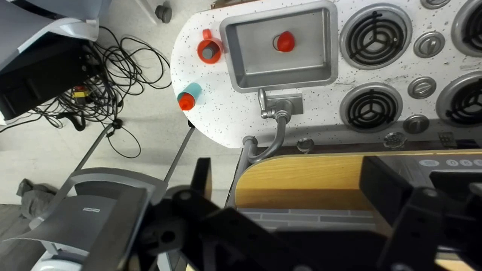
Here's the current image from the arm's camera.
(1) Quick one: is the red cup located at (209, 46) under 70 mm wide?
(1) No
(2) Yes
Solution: 2
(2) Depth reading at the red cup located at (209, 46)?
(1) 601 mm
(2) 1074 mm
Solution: 1
